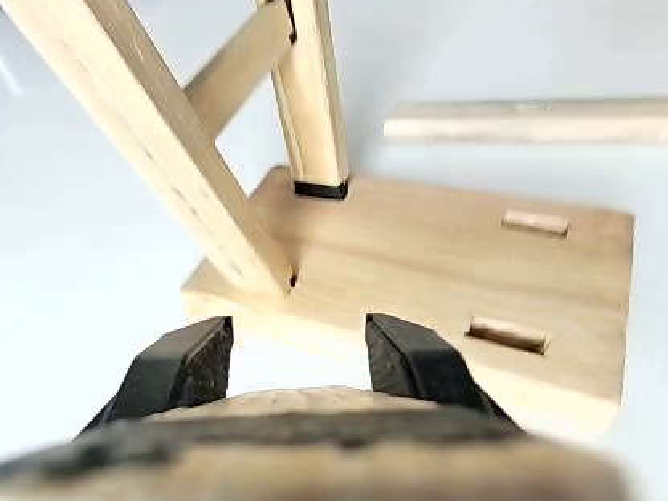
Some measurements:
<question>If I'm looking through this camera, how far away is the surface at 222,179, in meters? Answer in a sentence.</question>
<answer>The camera sees the surface at 222,179 at a depth of 0.220 m.</answer>
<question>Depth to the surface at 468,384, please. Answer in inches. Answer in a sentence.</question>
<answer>The depth of the surface at 468,384 is 3.0 in.</answer>
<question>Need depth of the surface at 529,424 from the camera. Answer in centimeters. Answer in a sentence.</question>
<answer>In this image, the depth of the surface at 529,424 is roughly 25.1 cm.</answer>
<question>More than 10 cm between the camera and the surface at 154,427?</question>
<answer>No</answer>
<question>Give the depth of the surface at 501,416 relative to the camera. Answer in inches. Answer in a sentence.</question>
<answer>Measured from the camera, the surface at 501,416 is 2.9 in away.</answer>
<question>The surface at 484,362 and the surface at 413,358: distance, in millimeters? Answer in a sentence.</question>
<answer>Between the surface at 484,362 and the surface at 413,358, the distance is 181 mm.</answer>
